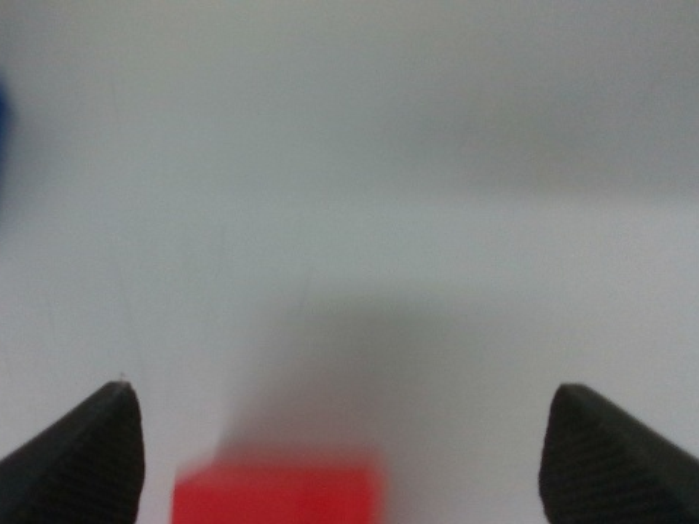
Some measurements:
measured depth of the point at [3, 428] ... 191 mm
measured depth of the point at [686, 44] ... 219 mm
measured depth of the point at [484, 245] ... 207 mm
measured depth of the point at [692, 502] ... 82 mm
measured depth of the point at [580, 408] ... 108 mm
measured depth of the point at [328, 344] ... 199 mm
